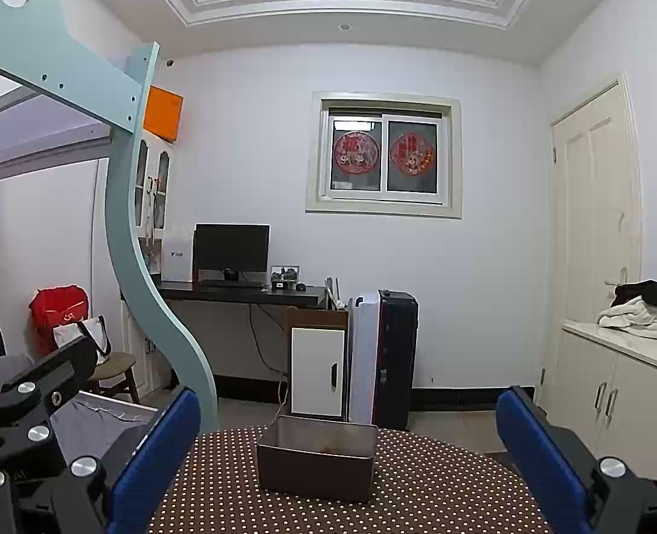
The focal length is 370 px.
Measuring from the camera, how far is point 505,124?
2.29 meters

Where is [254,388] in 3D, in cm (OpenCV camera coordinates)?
(-50.9, 82.1, 241.9)

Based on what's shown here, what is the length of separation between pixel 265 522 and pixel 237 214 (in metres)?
2.25

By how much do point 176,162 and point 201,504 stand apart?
98.88 inches

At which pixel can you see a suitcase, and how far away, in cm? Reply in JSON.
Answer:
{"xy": [384, 360], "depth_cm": 185.2}

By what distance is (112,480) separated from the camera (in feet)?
0.22

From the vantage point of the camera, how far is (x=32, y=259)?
1.41 m

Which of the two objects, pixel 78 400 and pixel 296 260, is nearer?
pixel 78 400

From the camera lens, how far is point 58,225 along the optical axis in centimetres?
161.5

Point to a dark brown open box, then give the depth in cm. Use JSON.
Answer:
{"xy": [316, 464], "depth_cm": 39.1}

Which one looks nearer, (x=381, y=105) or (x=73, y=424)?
(x=73, y=424)

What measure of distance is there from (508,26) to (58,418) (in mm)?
2954

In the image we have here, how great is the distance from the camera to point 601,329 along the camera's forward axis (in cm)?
115.3

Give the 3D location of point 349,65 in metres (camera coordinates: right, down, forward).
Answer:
(0.131, -1.425, 2.372)

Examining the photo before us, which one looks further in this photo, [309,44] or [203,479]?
[309,44]

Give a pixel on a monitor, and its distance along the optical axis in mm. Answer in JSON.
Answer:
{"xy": [230, 250], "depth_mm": 2335}

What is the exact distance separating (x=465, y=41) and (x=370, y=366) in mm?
2244

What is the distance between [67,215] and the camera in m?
1.70

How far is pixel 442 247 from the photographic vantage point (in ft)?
7.70

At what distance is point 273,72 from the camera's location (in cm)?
240.7
